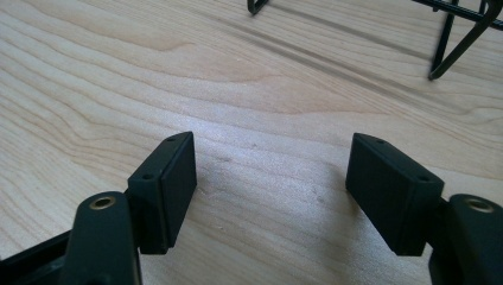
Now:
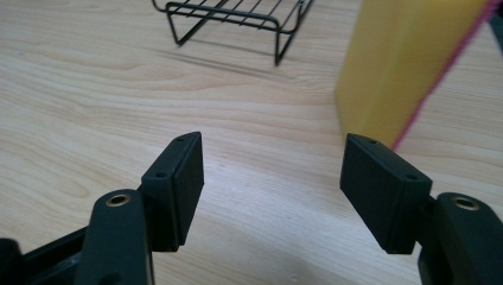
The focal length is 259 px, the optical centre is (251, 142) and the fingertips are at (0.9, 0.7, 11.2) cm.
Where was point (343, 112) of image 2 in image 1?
out of view
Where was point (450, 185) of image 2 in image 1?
out of view
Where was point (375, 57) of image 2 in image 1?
out of view
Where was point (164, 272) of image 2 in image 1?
out of view
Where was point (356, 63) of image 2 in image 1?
out of view
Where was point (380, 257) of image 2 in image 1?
out of view
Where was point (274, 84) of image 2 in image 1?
[436, 123]
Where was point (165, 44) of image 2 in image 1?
[229, 8]
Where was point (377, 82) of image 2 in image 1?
out of view
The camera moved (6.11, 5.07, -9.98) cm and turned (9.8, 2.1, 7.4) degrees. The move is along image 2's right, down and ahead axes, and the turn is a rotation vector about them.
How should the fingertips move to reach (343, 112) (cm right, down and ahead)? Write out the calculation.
Match in image 1: out of view, so can't triangulate
Depth: about 18.6 cm
Right of the camera = (x - centre x) * depth / focal length = (343 - 251) * 18.6 / 259 = 6.6 cm
Down from the camera = (y - centre y) * depth / focal length = (112 - 142) * 18.6 / 259 = -2.2 cm
Offset = (right, down, depth) - fingertips = (6.6, -2.2, 18.6) - (0.9, 0.7, 11.2) = (5.7, -2.9, 7.4) cm
Would the fingertips close on that exact spot? no
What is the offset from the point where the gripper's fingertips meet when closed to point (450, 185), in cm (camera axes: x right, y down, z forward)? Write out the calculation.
Match in image 1: out of view, so can't triangulate
Depth: about 16.0 cm
Right of the camera: about 12.5 cm
Down from the camera: about 2.7 cm
Offset = (right, down, depth) - fingertips = (12.5, 2.7, 16.0) - (0.9, 0.7, 11.2) = (11.6, 2.0, 4.8) cm
Would the fingertips close on that exact spot? no
